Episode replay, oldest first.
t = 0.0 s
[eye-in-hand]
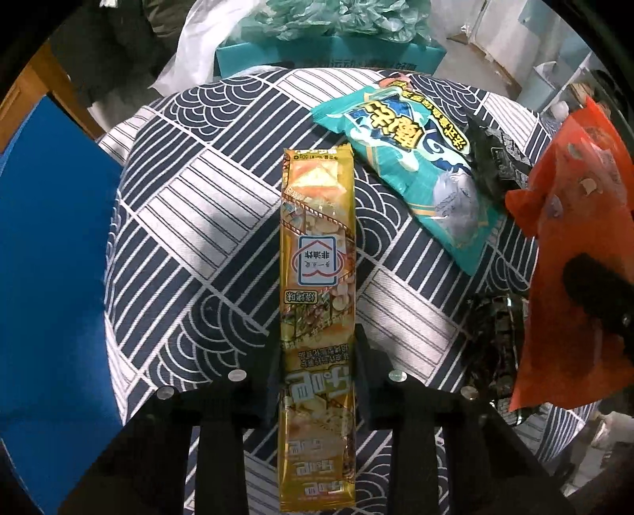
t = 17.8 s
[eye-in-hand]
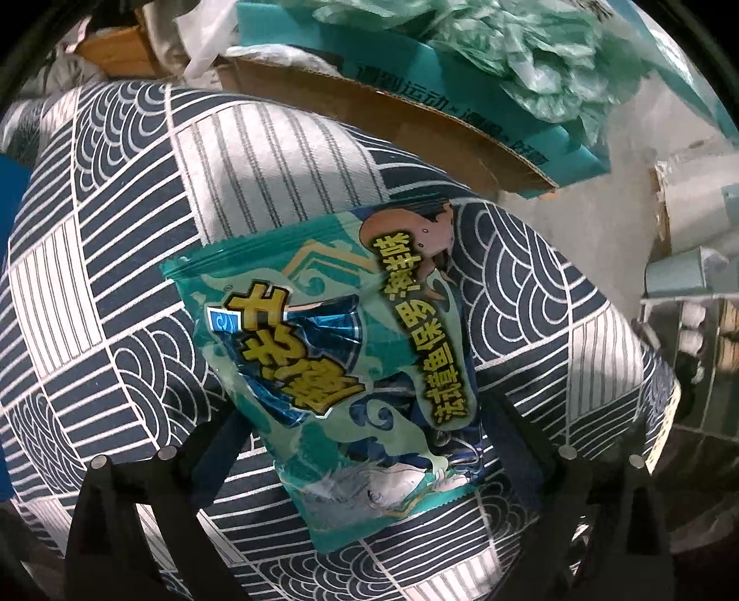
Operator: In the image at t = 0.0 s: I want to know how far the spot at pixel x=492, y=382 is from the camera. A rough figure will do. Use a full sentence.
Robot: From where the picture was taken, the spot at pixel x=492, y=382 is about 11cm away.
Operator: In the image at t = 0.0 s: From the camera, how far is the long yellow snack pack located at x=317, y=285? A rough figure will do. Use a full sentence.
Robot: The scene depth at the long yellow snack pack located at x=317, y=285 is 10cm.
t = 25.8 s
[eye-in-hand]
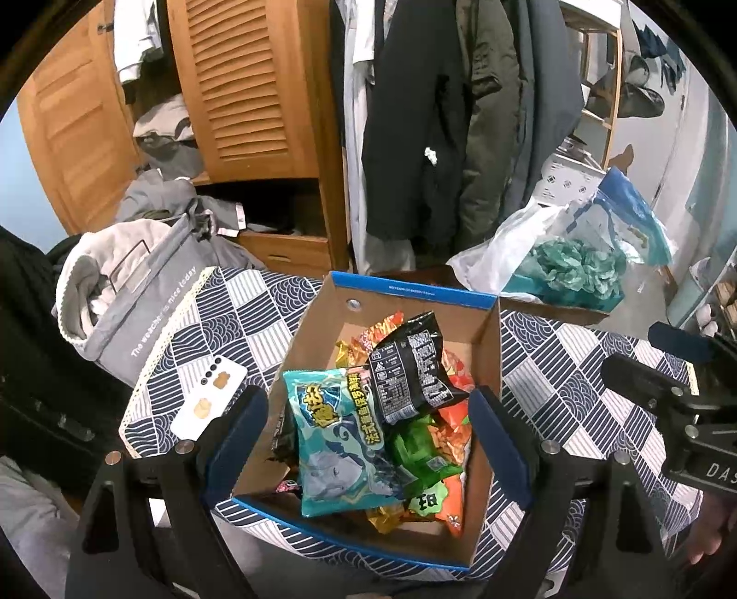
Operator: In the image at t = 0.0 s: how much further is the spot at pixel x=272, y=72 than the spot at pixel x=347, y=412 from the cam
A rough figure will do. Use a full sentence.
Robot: Depth-wise, the spot at pixel x=272, y=72 exceeds the spot at pixel x=347, y=412 by 6cm.
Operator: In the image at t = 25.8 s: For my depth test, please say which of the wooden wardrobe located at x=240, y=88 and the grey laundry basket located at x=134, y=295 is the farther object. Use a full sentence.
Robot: Of the wooden wardrobe located at x=240, y=88 and the grey laundry basket located at x=134, y=295, the camera is farther from the wooden wardrobe.
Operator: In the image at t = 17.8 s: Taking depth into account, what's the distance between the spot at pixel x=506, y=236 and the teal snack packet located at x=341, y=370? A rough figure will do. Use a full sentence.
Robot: The distance separating the spot at pixel x=506, y=236 and the teal snack packet located at x=341, y=370 is roughly 9cm.
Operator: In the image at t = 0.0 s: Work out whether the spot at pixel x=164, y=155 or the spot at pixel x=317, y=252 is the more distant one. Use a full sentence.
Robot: Of the spot at pixel x=164, y=155 and the spot at pixel x=317, y=252, the one with the larger depth is the spot at pixel x=164, y=155.
